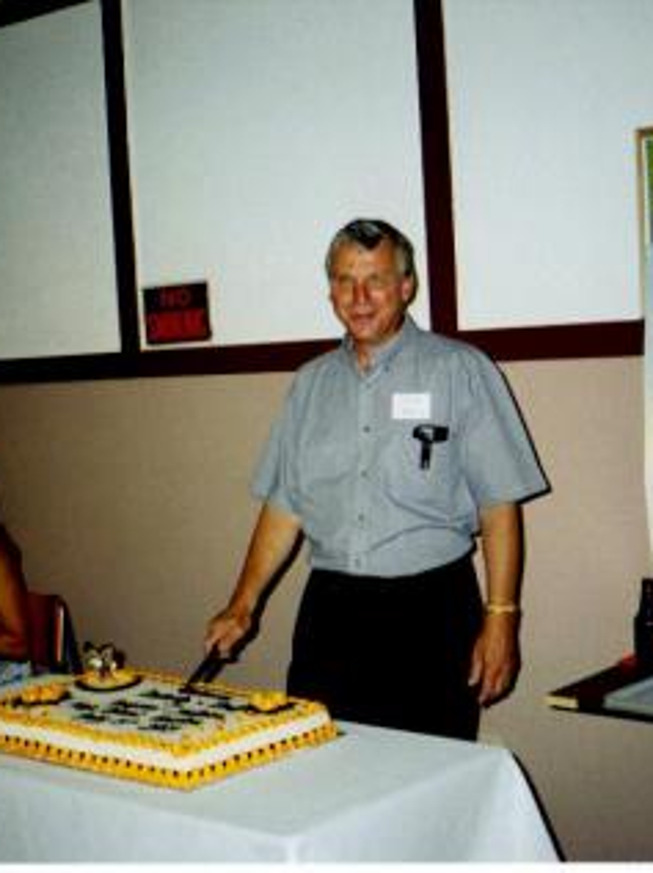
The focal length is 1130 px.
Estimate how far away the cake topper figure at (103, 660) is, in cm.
242.8
